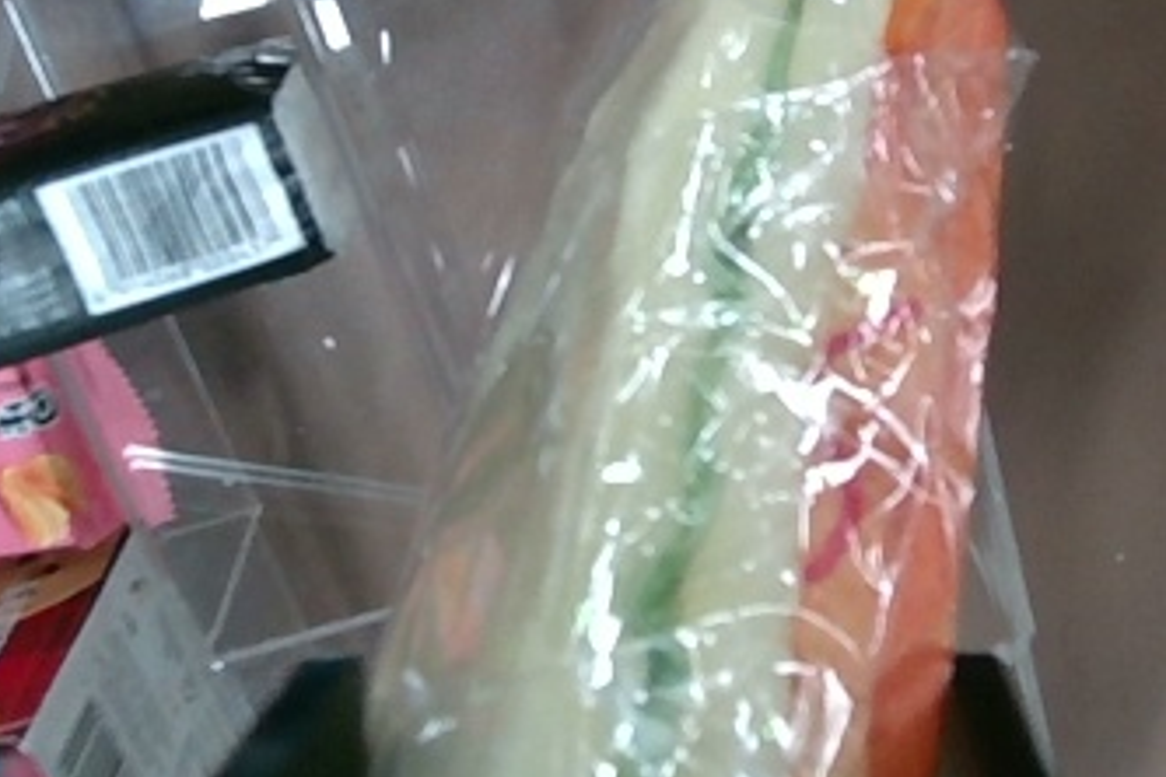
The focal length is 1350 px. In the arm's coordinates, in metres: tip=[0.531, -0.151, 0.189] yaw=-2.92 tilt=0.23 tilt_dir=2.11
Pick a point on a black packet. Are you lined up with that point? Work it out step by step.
Black packet: pixel (43, 229)
Going straight down, the gripper lands at: (662, 696)
Offset right in the picture ~ -0.084 m
Offset up in the picture ~ 0.041 m
Picture right, in the arm's axes = (cos(yaw), sin(yaw)) = (cos(-2.92), sin(-2.92)) = (-0.976, -0.220)
Picture up, in the arm's axes = (-sin(yaw), cos(yaw)) = (0.220, -0.976)
Move = offset right * picture right + offset up * picture up = -0.084 * (-0.976, -0.220) + 0.041 * (0.220, -0.976) = (0.091, -0.022) m
Target = tip + move = (0.531, -0.151) + (0.091, -0.022) = (0.622, -0.173) m
Distance to move = sqrt(0.091**2 + (-0.022)**2) = 0.094 m
Lined up (within 0.02 m)? 0.094 >= 0.02, so no
